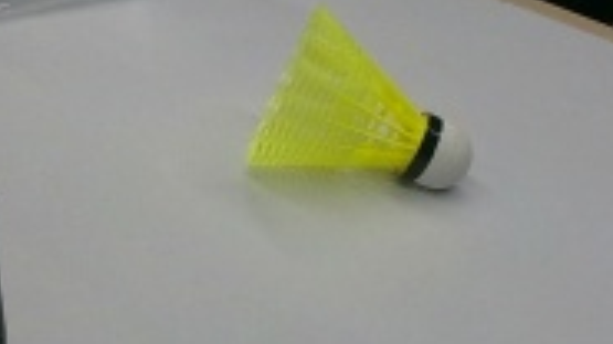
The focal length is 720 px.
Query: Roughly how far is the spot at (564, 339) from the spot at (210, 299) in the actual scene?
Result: 110mm
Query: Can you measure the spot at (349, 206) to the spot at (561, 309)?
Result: 81mm
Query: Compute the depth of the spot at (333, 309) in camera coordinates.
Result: 220mm
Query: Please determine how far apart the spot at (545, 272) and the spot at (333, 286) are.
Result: 77mm
